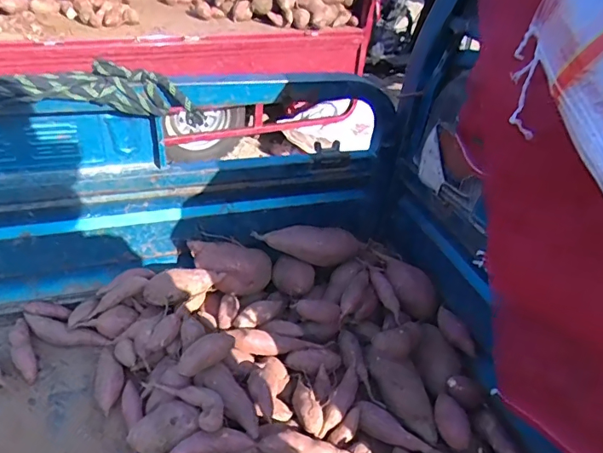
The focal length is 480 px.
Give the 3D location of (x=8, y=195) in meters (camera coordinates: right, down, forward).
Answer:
(-0.497, -0.053, 0.810)

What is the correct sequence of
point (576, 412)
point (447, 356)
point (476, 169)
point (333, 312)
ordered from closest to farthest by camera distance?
point (576, 412)
point (476, 169)
point (447, 356)
point (333, 312)

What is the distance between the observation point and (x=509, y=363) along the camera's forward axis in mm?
685

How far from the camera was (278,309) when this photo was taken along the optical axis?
0.950 metres

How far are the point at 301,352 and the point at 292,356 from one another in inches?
0.76

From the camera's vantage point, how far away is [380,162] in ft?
3.321

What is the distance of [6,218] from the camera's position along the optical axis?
839 millimetres

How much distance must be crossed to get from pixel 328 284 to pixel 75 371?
1.675ft

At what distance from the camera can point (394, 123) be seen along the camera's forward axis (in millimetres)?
966

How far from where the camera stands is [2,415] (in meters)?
0.785

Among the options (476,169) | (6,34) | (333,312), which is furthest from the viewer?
(6,34)

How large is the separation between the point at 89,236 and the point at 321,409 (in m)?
0.533

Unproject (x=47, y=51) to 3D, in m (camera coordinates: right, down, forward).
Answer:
(-1.119, -0.771, 2.099)

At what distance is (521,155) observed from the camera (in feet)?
2.025

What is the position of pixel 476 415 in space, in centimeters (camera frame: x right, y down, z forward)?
(29.4, 31.9, 80.2)

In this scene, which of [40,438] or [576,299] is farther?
[40,438]

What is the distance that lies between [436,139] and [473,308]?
315mm

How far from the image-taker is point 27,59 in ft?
6.851

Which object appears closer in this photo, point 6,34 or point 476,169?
point 476,169

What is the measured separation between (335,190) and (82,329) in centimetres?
58.4

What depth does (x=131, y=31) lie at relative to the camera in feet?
7.417

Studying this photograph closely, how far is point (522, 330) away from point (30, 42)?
7.408 feet

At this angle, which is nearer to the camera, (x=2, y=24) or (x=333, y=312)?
(x=333, y=312)
